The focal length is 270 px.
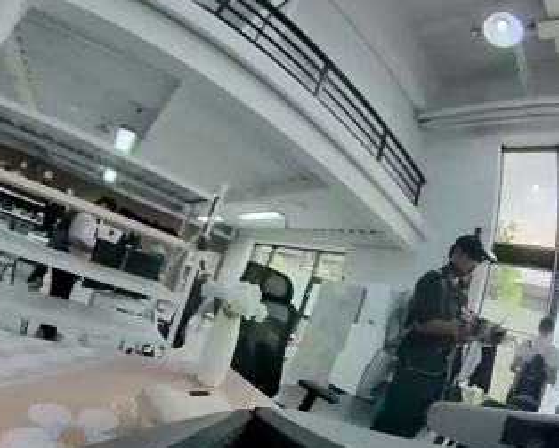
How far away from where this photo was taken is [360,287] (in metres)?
3.874

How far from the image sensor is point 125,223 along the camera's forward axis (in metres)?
1.612

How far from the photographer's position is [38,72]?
7.791 feet

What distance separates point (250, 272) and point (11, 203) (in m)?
6.199

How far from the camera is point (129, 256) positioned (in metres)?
2.333

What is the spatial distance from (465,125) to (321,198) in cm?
275.7

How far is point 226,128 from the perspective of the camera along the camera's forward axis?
2.936 m

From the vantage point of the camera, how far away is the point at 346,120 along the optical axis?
3.185 m

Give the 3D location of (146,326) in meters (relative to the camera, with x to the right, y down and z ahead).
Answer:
(-1.107, 0.834, 1.970)

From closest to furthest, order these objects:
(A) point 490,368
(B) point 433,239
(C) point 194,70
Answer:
(C) point 194,70 < (A) point 490,368 < (B) point 433,239

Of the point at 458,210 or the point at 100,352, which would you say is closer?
the point at 100,352

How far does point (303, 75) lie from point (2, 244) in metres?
3.060

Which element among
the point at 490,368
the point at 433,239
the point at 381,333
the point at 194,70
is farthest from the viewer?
the point at 433,239

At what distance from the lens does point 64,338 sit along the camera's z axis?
2004 millimetres

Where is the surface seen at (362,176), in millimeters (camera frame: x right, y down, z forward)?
(905, -529, 2956)

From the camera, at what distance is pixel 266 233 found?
5890 millimetres

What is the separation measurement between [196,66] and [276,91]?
0.696m

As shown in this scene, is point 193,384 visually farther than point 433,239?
No

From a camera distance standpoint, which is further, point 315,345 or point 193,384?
point 315,345

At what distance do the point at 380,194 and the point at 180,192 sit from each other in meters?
2.234

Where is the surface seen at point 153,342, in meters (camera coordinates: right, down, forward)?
(-0.925, 0.856, 1.723)

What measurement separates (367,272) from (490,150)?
276.1 cm

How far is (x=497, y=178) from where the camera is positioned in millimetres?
3453
